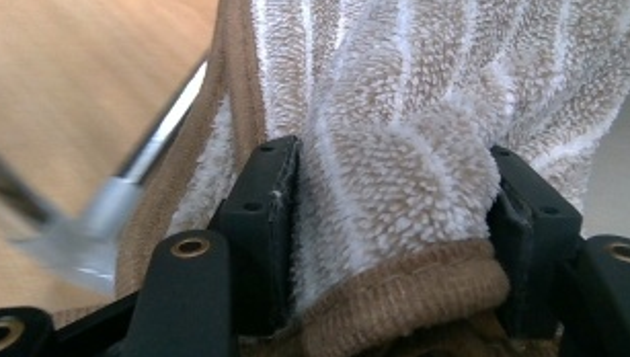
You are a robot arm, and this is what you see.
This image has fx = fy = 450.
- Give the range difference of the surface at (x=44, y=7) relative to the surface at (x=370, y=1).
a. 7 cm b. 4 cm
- a
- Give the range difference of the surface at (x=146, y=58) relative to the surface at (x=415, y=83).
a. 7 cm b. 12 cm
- a
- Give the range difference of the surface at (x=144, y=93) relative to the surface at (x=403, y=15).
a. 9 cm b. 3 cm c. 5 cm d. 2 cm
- c
